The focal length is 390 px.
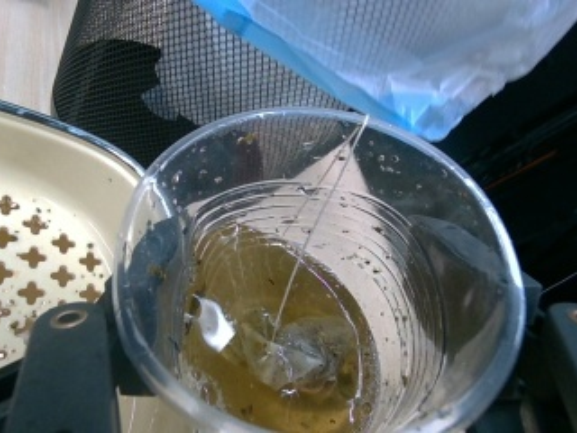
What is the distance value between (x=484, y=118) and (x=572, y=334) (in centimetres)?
167.9

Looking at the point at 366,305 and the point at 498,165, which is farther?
the point at 498,165

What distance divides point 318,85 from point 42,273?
0.13m

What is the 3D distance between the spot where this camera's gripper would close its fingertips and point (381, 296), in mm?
51

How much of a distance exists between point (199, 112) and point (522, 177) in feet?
6.63

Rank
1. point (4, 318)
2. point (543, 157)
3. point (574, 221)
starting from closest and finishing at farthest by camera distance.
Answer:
point (4, 318)
point (574, 221)
point (543, 157)

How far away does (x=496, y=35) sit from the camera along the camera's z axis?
16.2 cm

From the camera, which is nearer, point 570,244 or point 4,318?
point 4,318

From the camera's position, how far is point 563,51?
1368 millimetres

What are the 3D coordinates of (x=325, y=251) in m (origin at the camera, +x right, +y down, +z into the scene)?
(0.015, 0.014, 0.160)

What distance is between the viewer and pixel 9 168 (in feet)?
0.42

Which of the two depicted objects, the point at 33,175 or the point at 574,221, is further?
the point at 574,221

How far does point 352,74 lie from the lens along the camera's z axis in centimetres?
17.1

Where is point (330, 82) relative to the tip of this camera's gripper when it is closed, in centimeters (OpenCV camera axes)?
(1.6, -6.4, 5.6)

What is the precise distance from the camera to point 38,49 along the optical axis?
0.29 metres

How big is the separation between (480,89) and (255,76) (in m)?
0.13

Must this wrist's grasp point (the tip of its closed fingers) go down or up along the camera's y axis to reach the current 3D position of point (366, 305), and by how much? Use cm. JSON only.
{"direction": "down", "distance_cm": 2.7}

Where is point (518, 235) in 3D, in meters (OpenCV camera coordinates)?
(0.886, 0.073, 1.562)

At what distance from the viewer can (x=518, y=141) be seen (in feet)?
6.18

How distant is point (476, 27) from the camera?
157 mm

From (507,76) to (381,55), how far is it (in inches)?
3.33

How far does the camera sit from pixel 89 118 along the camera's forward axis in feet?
0.80

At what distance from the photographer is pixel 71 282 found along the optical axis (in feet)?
0.45

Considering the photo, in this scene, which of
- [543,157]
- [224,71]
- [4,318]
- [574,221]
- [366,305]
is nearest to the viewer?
[4,318]

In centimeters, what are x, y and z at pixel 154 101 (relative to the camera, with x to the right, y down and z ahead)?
(-8.8, -7.5, 25.1)

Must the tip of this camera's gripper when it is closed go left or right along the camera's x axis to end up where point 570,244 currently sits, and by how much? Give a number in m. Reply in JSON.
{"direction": "right", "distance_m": 1.051}

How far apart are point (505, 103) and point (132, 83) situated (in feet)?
5.19
